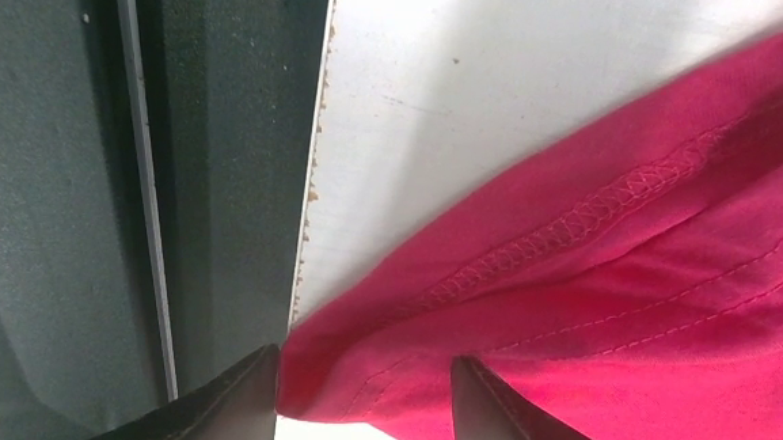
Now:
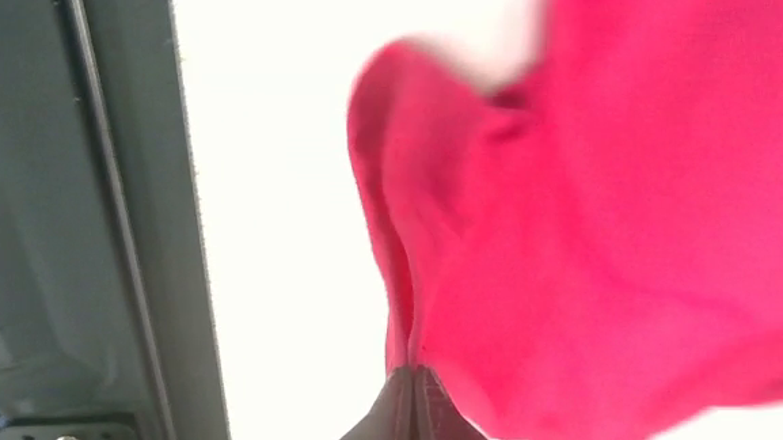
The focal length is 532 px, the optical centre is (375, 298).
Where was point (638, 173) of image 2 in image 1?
out of view
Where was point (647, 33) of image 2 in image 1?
out of view
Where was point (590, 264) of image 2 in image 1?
out of view
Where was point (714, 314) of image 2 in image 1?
out of view
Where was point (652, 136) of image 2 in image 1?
out of view
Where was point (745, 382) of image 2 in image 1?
out of view
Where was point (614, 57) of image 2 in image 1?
out of view
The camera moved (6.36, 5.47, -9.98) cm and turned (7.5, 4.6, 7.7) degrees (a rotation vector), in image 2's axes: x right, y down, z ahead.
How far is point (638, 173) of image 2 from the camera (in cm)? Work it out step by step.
Match in image 1: out of view, so can't triangulate
Estimated depth ≈ 25.6 cm
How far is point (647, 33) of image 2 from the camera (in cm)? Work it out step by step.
Match in image 1: out of view, so can't triangulate
Estimated depth ≈ 22.2 cm
